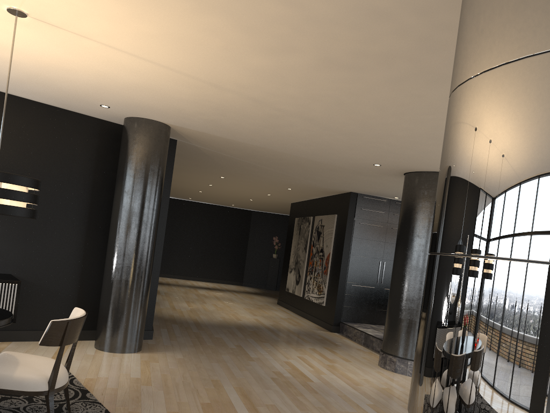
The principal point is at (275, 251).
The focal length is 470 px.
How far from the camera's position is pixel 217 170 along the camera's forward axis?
868 cm

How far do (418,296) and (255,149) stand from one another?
9.61ft

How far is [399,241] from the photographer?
6585 mm

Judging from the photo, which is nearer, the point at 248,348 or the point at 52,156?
the point at 52,156

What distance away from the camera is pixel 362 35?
2774 mm

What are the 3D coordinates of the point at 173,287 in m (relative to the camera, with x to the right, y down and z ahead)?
(-2.85, 1.01, 13.33)

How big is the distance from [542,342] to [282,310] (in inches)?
411

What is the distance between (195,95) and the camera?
4375 millimetres

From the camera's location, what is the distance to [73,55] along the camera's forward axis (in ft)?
12.3

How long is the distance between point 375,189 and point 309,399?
4741 millimetres

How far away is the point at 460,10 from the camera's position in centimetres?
238

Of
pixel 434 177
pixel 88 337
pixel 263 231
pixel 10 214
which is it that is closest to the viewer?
pixel 10 214

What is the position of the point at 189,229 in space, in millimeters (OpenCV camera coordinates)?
(-2951, -784, 16438)

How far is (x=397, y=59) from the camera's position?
9.99ft

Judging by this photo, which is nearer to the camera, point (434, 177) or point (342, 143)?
point (342, 143)

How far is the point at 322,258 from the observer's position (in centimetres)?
1000

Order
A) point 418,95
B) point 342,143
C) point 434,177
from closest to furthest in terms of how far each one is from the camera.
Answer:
1. point 418,95
2. point 342,143
3. point 434,177

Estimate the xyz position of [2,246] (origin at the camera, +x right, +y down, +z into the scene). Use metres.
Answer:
(-3.02, -0.06, 5.27)

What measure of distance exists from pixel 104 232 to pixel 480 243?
17.3 ft

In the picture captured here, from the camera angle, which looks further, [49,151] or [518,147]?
[49,151]

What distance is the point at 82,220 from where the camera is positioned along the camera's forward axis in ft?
18.9

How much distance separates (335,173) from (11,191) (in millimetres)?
5280

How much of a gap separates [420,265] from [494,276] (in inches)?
200
